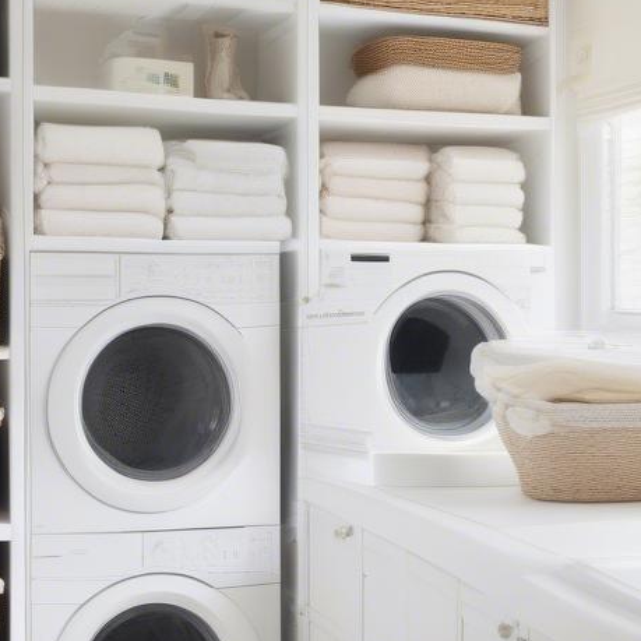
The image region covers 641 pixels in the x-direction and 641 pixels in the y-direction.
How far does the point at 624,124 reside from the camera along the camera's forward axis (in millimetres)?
3813

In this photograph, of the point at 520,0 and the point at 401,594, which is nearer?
the point at 401,594

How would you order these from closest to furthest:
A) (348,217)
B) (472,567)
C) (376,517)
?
(472,567) → (376,517) → (348,217)

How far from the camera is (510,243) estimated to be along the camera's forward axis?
3.75m

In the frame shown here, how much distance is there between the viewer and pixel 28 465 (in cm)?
334

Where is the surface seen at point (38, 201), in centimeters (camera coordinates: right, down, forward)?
(-62, -26, 335)

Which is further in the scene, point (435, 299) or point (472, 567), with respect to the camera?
point (435, 299)

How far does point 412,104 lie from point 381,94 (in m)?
0.08

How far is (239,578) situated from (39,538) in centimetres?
49

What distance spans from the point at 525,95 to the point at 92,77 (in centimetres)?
112

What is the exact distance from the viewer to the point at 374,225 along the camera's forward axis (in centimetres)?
367

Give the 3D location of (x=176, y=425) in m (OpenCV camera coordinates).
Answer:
(-0.34, 0.25, 3.53)

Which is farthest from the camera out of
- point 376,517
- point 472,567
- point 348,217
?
point 348,217

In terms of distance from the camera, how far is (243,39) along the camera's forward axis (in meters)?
3.95

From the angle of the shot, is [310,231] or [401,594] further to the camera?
[310,231]

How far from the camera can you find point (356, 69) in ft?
12.8

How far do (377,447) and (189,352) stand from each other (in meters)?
0.52

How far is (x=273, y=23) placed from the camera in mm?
3755

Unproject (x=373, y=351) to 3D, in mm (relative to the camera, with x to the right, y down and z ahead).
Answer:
(129, 75, 3611)

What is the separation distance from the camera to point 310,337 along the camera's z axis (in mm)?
3572

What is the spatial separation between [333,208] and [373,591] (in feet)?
3.26

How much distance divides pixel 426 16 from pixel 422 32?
0.48 feet

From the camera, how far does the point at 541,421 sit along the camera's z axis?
305cm
